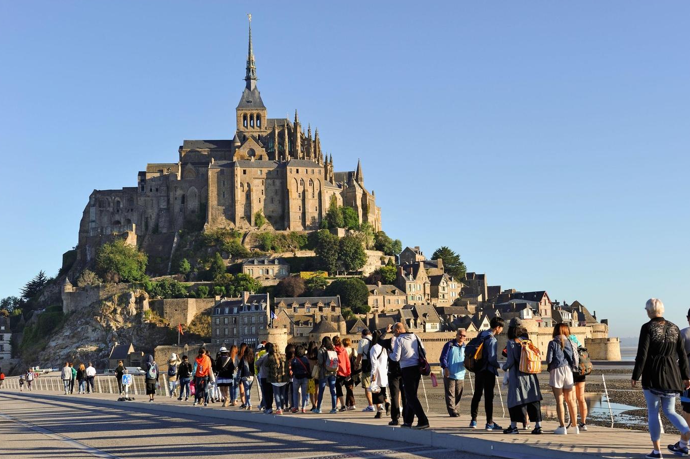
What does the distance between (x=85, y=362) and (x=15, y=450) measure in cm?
6977

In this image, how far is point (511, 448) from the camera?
10.4 m

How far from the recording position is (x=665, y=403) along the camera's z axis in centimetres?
935

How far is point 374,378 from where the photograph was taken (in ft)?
47.5

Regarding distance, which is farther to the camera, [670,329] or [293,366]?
[293,366]

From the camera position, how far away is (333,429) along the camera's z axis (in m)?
13.8

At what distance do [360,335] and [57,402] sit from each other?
145ft

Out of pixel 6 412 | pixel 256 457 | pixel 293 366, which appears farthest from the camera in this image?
pixel 6 412

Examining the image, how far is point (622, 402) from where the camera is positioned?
28.0m

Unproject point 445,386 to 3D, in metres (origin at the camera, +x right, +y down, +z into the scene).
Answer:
(1.79, 2.80, 14.49)

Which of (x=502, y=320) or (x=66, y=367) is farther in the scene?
(x=66, y=367)

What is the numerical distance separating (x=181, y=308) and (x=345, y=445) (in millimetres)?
68566

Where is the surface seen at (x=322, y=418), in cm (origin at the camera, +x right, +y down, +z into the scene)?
(-40, 339, 1459)

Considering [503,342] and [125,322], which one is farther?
[125,322]

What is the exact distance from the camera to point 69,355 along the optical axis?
79.7 m

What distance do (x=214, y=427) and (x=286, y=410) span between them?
210 cm

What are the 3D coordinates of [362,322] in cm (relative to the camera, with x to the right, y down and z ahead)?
(159, 837, 7336)

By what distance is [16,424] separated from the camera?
17575 millimetres

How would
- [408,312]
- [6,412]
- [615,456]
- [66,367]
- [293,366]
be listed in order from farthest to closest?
[408,312] > [66,367] > [6,412] > [293,366] > [615,456]

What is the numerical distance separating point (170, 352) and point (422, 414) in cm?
6178

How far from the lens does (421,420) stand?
1227 cm

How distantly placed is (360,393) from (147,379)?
8.24 m

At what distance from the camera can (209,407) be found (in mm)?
19268
